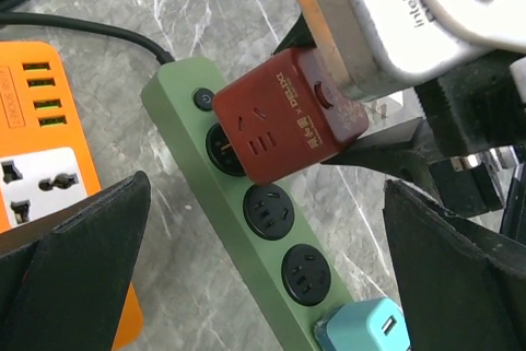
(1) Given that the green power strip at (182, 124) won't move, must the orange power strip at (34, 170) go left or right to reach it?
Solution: right
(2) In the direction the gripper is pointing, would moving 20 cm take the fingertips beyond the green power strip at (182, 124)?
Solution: Yes.
